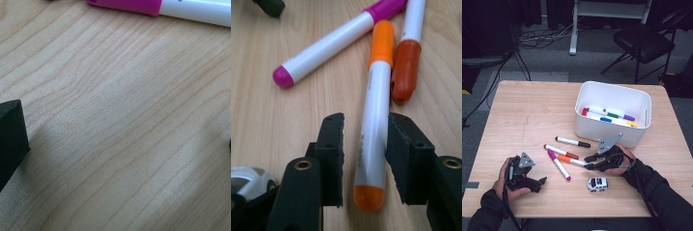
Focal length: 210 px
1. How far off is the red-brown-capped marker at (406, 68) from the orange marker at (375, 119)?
Just about 4.2 cm.
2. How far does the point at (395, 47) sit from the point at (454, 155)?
Straight line: 9.0 cm.
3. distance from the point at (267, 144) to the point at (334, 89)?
Around 5.6 cm, point to point.
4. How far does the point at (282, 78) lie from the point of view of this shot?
Estimated at 13.9 cm.
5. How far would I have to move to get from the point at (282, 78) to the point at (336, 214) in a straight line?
Estimated: 9.0 cm.
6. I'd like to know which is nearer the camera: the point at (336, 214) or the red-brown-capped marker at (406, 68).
Closer: the point at (336, 214)
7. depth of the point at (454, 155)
Around 11.7 cm.
